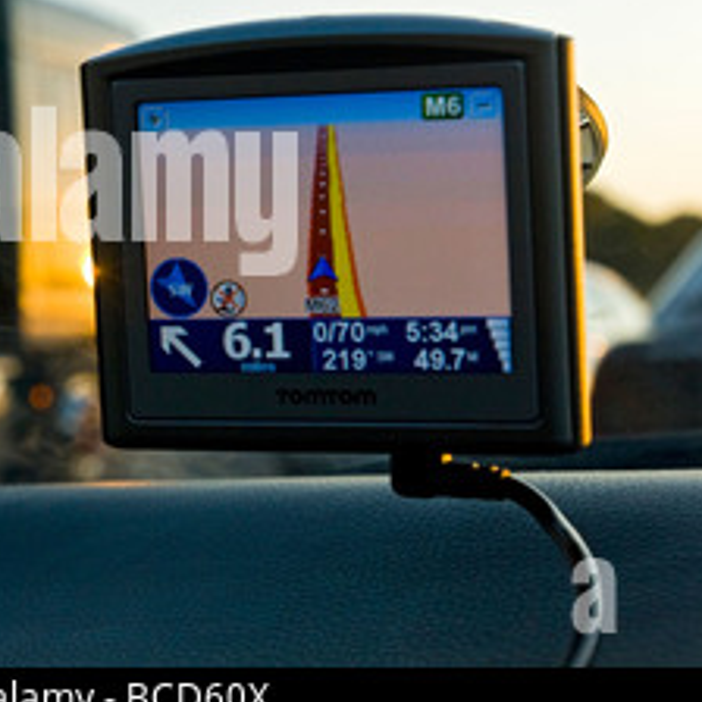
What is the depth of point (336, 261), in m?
0.467
